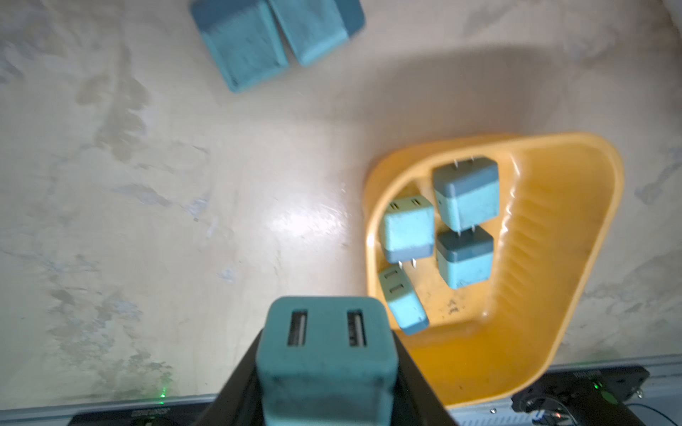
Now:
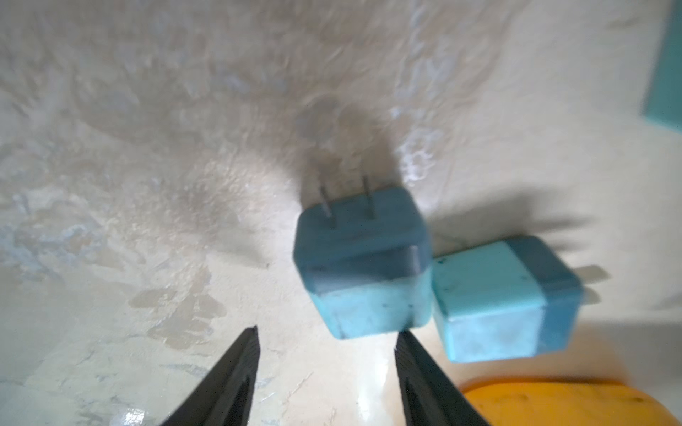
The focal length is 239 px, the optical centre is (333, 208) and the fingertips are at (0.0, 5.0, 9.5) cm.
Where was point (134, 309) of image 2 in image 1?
[80, 106]
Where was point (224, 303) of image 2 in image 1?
[149, 88]
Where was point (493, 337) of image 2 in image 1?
[308, 14]
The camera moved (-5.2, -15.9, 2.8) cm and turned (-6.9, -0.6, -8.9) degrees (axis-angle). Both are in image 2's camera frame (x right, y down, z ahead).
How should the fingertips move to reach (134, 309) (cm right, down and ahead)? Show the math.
In image 1: (80, 106)
Lens distortion: small
With the camera's turn undone = (80, 106) rotated by (6.9, 0.6, 8.9) degrees = (89, 30)
Disparity in y = 30 - 309 = -279 px
Pixels from centre = 30 - 208 = -178 px
Depth = (focal length × move down - pixels from centre × move ahead) / disparity = (239 × (-15.9) - (-178) × 2.8) / (-279) = (-3800.1 - (-498.4)) / (-279) = -3301.7 / (-279) = 11.8 cm
Right of the camera ≈ -9.8 cm
Down from the camera ≈ 4.7 cm
From the fingertips = (right, down, depth) - fingertips = (-9.8, 4.7, 11.8) - (0.0, 5.0, 9.5) = (-9.8, -0.3, 2.3) cm
If I closed now, would that point be between the fingertips? no
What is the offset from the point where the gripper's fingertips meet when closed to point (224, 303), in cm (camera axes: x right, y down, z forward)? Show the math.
In image 1: (149, 88)
Lens distortion: small
With the camera's turn undone = (149, 88) rotated by (6.9, 0.6, 8.9) degrees = (163, 21)
Disparity in y = 21 - 303 = -282 px
Pixels from centre = 21 - 208 = -187 px
Depth = (focal length × move down - pixels from centre × move ahead) / disparity = (239 × (-15.9) - (-187) × 2.8) / (-282) = (-3800.1 - (-523.6)) / (-282) = -3276.5 / (-282) = 11.6 cm
Right of the camera ≈ -5.3 cm
Down from the camera ≈ 4.3 cm
From the fingertips = (right, down, depth) - fingertips = (-5.3, 4.3, 11.6) - (0.0, 5.0, 9.5) = (-5.3, -0.7, 2.1) cm
If I closed now, would that point be between the fingertips? no
